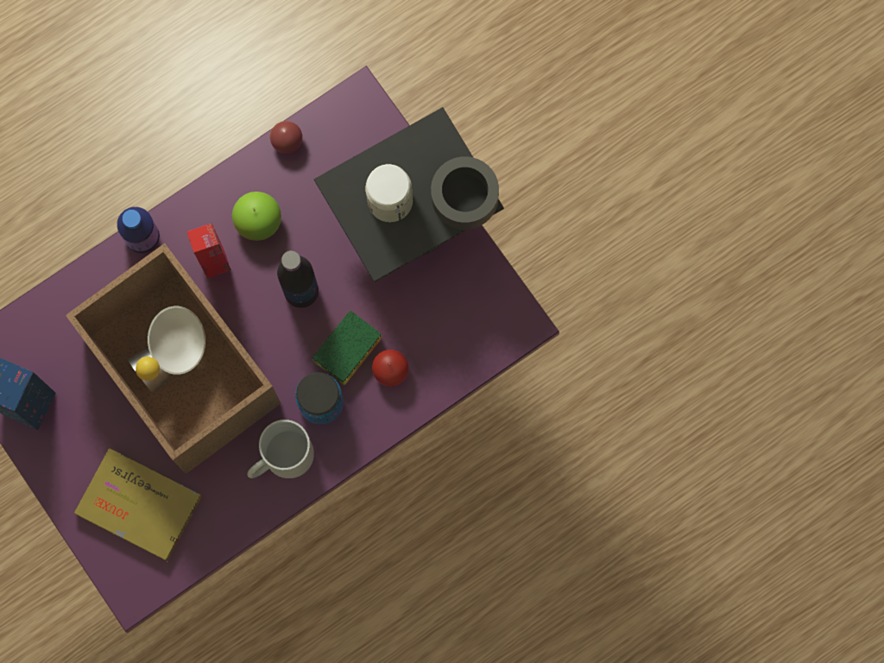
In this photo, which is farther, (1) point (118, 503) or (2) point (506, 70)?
(2) point (506, 70)

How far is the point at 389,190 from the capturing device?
11.313ft

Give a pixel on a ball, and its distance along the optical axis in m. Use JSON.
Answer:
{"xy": [286, 136], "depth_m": 3.682}

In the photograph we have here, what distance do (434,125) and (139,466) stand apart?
756 mm

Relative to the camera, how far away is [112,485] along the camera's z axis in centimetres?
359.6

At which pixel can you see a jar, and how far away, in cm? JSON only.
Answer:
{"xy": [319, 398], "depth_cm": 355.2}

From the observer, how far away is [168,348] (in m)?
3.579

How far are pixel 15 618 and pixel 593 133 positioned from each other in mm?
1543

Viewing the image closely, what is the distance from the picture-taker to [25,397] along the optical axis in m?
3.476

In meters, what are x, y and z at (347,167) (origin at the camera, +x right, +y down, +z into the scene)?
(-0.157, -0.273, 3.562)

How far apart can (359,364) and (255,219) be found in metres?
0.303

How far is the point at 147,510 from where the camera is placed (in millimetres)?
3588

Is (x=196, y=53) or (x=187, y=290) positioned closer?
(x=187, y=290)

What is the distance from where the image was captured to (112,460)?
3.605 metres

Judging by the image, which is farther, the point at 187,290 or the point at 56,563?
the point at 56,563

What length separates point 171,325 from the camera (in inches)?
141.08

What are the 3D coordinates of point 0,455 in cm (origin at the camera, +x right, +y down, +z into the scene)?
(-89.7, 25.2, 435.9)

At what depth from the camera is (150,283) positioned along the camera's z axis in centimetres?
363.4

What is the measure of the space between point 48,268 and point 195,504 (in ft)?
3.360
